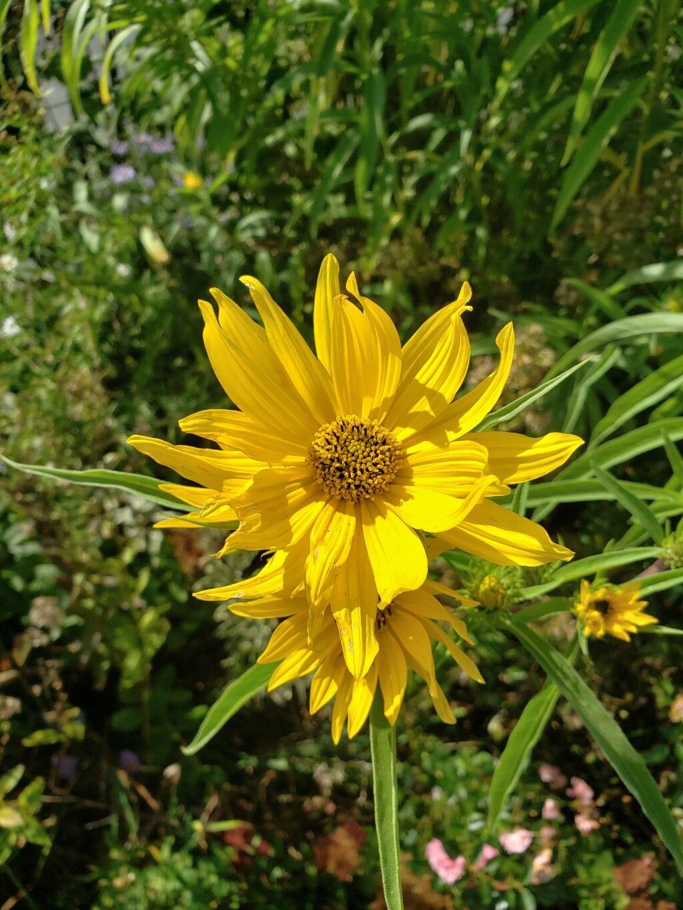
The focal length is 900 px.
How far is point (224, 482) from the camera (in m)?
0.21
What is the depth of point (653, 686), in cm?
37.5
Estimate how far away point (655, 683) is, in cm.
37.4
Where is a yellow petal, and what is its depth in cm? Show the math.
Pixel: (355, 608)
Edge pixels: (357, 523), (357, 677)
Span in pixels = 677 - 523 = 154 px
Physical span ≈ 3.5 cm
Depth = focal length * physical span / span in pixels = 900 * 3.5 / 154 = 20.5 cm
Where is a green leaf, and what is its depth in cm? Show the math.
Pixel: (523, 743)
Edge pixels: (486, 823), (575, 639)
Span in pixels = sqrt((575 - 486)^2 + (823 - 639)^2) = 204 px
Physical span ≈ 5.7 cm
Depth = focal length * physical span / span in pixels = 900 * 5.7 / 204 = 25.1 cm
